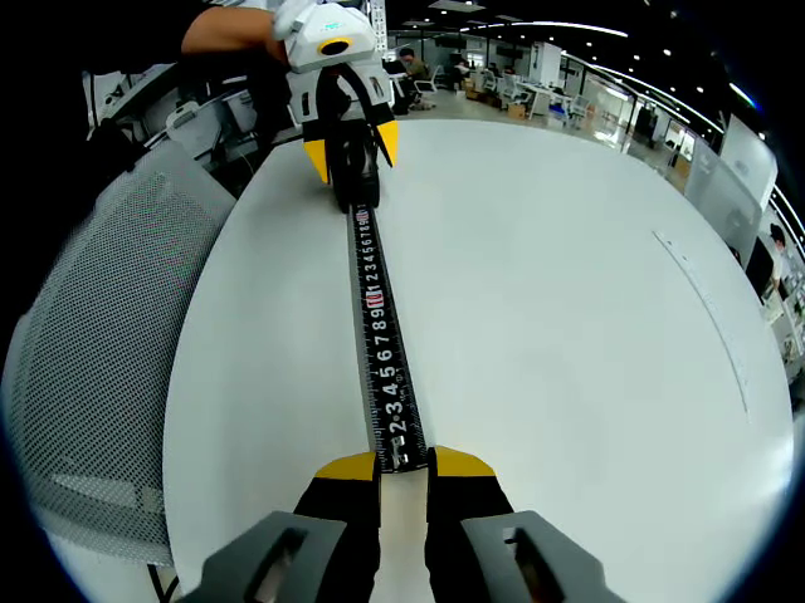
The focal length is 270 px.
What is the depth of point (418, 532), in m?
0.10
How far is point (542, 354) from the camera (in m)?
0.15
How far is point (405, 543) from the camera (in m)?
0.10
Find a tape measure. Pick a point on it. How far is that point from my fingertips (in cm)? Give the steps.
Where the fingertips would meet: pixel (413, 441), depth ≈ 12.5 cm
Tape measure: pixel (400, 446), depth ≈ 11.6 cm
Ahead = object depth − fingertip depth = 11.6 − 12.5 = -0.9 cm
Right of the fingertips ≈ -0.7 cm
Down from the fingertips ≈ -0.2 cm
Total distance = √(ahead² + right² + down²) = √((-0.9)² + (-0.7)² + (-0.2)²) = 1.2 cm
